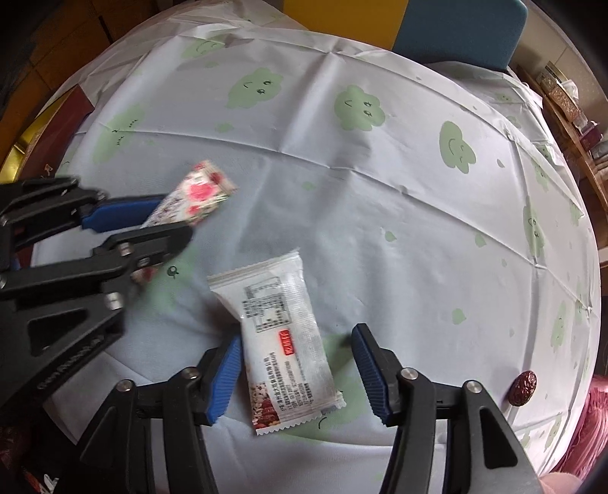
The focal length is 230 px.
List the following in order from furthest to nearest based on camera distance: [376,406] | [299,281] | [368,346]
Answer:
[299,281], [368,346], [376,406]

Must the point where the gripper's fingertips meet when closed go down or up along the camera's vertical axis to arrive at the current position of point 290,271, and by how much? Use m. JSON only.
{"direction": "up", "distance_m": 0.034}

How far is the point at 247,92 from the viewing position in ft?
0.515

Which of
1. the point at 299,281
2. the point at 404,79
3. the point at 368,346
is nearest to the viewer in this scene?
the point at 368,346

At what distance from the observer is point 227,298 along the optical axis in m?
0.110

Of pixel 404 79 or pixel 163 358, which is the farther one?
pixel 404 79

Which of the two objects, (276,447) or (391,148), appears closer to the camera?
(276,447)

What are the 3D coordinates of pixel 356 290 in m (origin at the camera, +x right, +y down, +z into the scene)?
(0.033, 0.014, 0.128)

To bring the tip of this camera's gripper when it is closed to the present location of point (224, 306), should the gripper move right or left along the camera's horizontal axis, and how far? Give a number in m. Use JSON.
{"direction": "left", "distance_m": 0.037}

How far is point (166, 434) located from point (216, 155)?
0.159 metres

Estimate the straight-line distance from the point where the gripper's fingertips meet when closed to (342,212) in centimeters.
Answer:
7.4

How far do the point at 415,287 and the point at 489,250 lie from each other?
0.273 feet

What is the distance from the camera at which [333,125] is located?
153 millimetres

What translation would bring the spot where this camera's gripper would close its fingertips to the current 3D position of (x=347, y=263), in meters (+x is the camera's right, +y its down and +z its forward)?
(0.027, -0.038, 0.002)

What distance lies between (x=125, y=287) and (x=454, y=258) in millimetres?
191

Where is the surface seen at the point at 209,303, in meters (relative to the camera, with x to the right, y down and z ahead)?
(-0.049, 0.021, 0.122)

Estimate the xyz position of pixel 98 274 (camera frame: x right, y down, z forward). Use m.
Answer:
(-0.082, 0.004, 0.070)

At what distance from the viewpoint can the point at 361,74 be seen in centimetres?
17.0

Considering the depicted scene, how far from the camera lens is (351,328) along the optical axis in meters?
0.123

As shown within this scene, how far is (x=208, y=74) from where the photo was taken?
162 mm

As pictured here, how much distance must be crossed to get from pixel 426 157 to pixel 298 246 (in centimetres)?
12.9

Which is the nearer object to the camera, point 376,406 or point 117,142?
point 376,406

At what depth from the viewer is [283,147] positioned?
0.146 meters

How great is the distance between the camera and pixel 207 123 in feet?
0.485

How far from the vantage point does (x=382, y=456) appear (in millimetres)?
104

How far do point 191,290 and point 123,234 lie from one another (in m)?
0.050

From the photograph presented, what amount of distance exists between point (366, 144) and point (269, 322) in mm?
139
